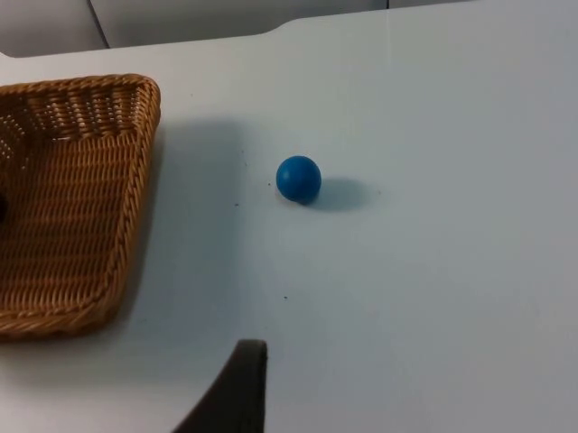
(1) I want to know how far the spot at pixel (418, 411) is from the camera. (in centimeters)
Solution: 38.3 centimeters
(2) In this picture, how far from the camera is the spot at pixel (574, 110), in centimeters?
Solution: 55.5 centimeters
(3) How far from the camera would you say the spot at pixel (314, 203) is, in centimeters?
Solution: 52.6 centimeters
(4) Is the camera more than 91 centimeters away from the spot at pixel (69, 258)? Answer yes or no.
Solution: No
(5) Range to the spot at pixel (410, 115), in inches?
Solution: 23.2 inches
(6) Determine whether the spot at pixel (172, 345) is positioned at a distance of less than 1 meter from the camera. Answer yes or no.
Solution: Yes
